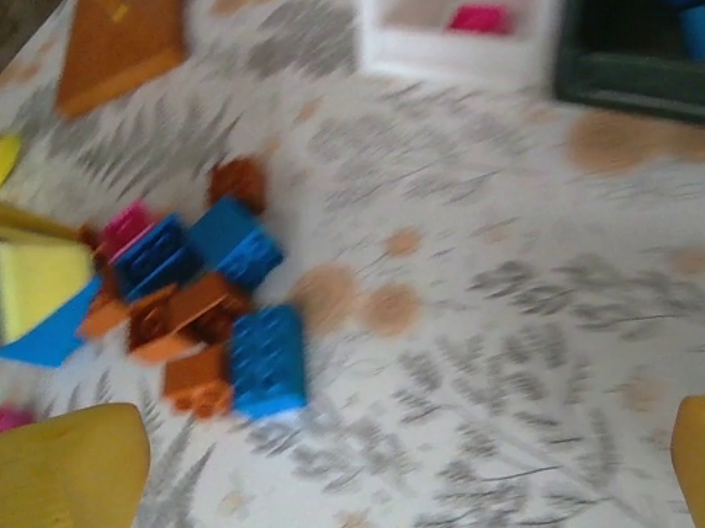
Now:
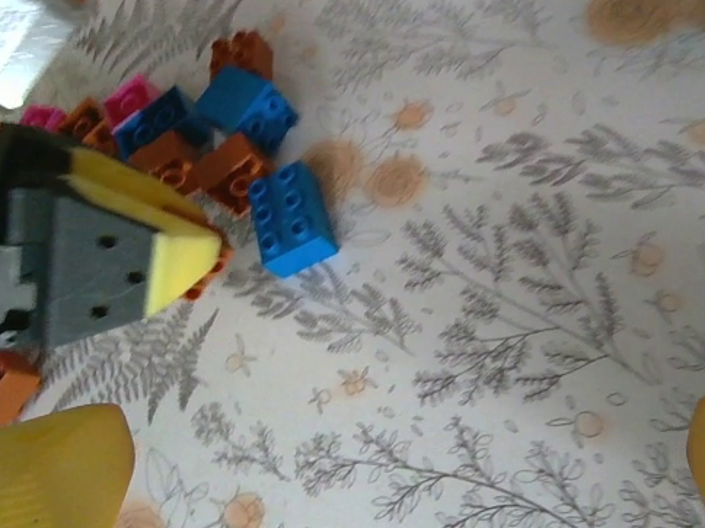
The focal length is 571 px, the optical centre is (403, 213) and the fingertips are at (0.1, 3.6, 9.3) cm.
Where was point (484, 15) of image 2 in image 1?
[470, 141]
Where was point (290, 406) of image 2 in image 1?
out of view
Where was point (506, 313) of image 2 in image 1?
[504, 451]
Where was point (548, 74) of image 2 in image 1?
[534, 201]
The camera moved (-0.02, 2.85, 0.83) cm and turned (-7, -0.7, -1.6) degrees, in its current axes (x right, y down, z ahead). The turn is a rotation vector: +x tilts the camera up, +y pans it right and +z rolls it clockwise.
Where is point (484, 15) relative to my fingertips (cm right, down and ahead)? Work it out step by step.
Match in image 1: (470, 141)
Lens distortion: small
With the camera's turn undone = (470, 141) rotated by (7, 0.7, 1.6) degrees = (482, 71)
Shift in y = 71 − 15 = 56 px
Pixels from centre = 71 − 213 = -142 px
Depth = (focal length × move down − pixels from centre × move ahead) / shift = (571 × 2.85 − (-142) × 0.83) / 56 = (1627.35 − (-117.86)) / 56 = 1745.21 / 56 = 31.2 cm
Right of the camera = (x − centre x) × depth / focal length = (484 − 403) × 31.2 / 571 = 4.4 cm
Down from the camera = (y − centre y) × depth / focal length = (15 − 213) × 31.2 / 571 = -10.8 cm
Offset = (right, down, depth) − fingertips = (4.4, -10.8, 31.2) − (0.1, 3.6, 9.3) = (4.3, -14.4, 21.9) cm
Between the fingers? no
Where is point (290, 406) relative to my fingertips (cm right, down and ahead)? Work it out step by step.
Match in image 1: out of view, so can't triangulate
Depth by eye ≈ 24.9 cm
Right of the camera = (x − centre x) × depth / focal length = (290 − 403) × 24.9 / 571 = -4.9 cm
Down from the camera = (y − centre y) × depth / focal length = (406 − 213) × 24.9 / 571 = 8.4 cm
Offset = (right, down, depth) − fingertips = (-4.9, 8.4, 24.9) − (0.1, 3.6, 9.3) = (-5.0, 4.8, 15.6) cm
Between the fingers? no
